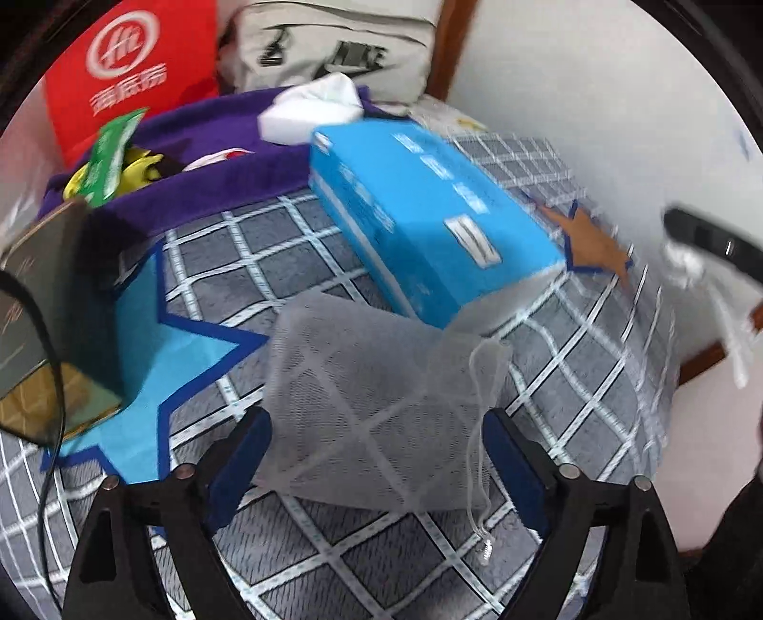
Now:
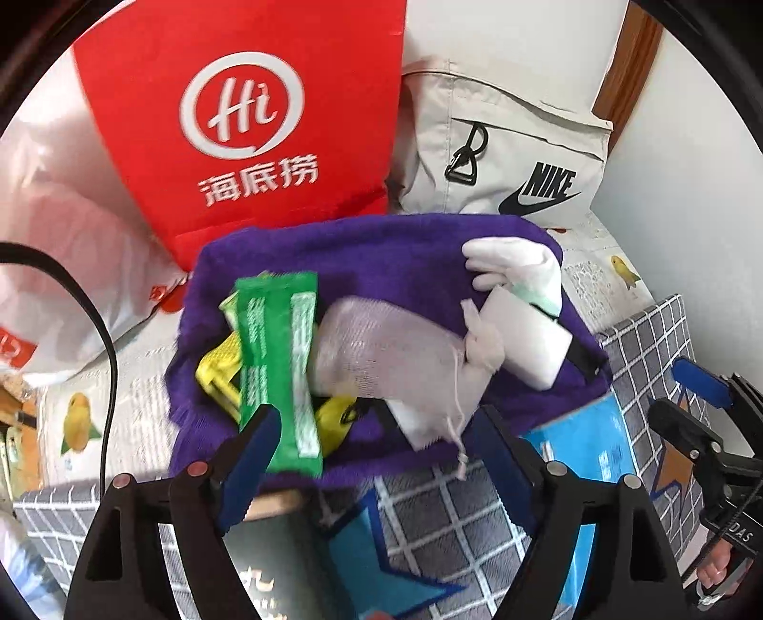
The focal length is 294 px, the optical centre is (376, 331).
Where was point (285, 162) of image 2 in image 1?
[145, 72]
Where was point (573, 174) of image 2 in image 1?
[384, 49]
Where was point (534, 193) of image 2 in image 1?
[344, 64]
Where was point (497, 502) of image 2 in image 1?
[303, 236]
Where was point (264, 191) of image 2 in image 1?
[131, 95]
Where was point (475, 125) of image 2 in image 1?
[282, 28]
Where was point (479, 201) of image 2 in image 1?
[292, 76]
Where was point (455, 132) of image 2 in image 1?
[268, 37]
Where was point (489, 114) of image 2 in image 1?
[291, 19]
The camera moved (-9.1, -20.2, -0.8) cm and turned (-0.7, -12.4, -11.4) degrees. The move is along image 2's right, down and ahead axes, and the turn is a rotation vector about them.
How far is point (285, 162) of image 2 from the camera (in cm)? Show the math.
Match in image 1: (145, 72)
Lens distortion: too large to triangulate
Depth ≈ 19.0 cm
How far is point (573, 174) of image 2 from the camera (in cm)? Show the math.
Match in image 1: (384, 49)
Lens distortion: too large to triangulate
Depth ≈ 26.0 cm
